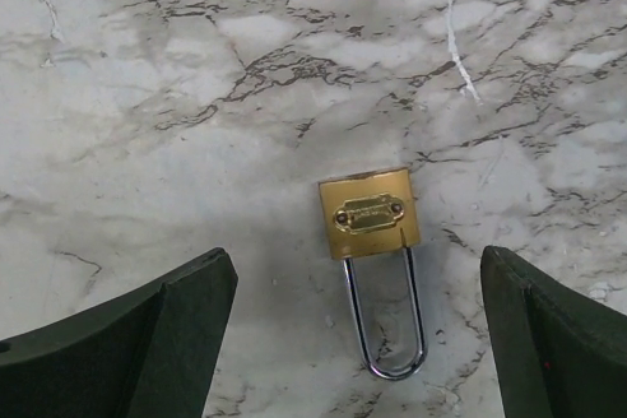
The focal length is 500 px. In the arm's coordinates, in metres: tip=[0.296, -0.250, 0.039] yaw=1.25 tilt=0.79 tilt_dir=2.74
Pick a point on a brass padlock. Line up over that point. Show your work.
Brass padlock: at (368, 208)
Going straight down, the gripper lands at: (354, 250)
Error right in the image ~ 0.004 m
Error up in the image ~ 0.013 m
Image right, in the arm's axes = (cos(yaw), sin(yaw)) = (cos(1.25), sin(1.25)) = (0.315, 0.949)
Image up, in the arm's axes = (-sin(yaw), cos(yaw)) = (-0.949, 0.315)
Move = error right * image right + error up * image up = 0.004 * (0.315, 0.949) + 0.013 * (-0.949, 0.315) = (-0.011, 0.008) m
New position = tip + move = (0.296, -0.250) + (-0.011, 0.008) = (0.285, -0.242) m
Distance to move = sqrt((-0.011)**2 + 0.008**2) = 0.014 m
Lined up before moving (within 0.02 m)? 0.014 < 0.02, so yes
